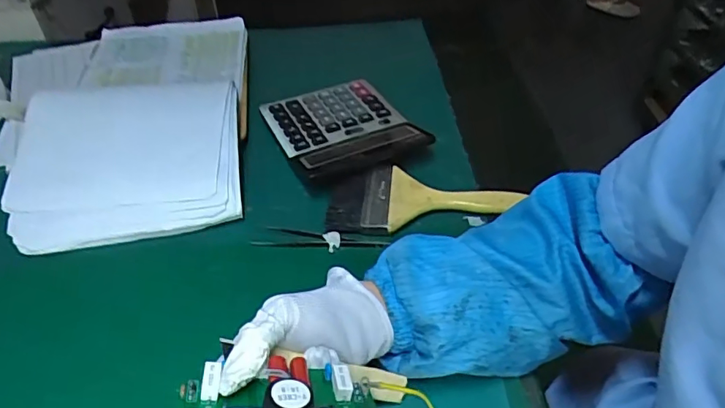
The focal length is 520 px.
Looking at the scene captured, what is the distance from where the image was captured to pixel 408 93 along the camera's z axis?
47.24 inches

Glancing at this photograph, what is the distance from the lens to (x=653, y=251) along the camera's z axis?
0.338 m

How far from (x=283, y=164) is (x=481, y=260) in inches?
10.50

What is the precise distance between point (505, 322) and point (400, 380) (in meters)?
0.086

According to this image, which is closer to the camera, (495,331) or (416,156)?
(495,331)

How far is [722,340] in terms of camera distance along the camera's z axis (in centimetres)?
25.0

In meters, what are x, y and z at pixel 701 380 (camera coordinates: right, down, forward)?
(0.169, 0.088, 0.259)

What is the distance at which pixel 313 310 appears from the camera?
34.3 centimetres

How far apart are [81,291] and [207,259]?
0.122 meters

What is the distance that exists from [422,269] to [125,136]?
0.348 meters

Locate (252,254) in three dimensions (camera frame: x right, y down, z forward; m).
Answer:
(-0.106, 0.049, 0.499)

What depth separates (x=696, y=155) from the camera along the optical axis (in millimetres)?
294

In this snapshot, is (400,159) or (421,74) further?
(421,74)

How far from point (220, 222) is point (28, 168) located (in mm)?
200

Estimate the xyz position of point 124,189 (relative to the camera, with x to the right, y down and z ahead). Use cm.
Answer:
(-23.3, -1.5, 50.9)

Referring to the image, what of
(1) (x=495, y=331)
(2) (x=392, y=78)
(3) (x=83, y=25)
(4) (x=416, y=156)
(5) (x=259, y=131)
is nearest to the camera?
(1) (x=495, y=331)

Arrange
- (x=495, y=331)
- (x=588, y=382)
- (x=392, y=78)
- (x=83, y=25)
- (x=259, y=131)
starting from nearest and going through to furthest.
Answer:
(x=495, y=331)
(x=588, y=382)
(x=259, y=131)
(x=392, y=78)
(x=83, y=25)

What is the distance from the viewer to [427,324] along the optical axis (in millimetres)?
355

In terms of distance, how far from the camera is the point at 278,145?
1.926ft

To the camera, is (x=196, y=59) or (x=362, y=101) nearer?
(x=362, y=101)

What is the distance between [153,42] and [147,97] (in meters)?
0.249

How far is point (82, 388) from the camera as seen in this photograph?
0.485 meters

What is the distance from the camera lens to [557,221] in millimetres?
418
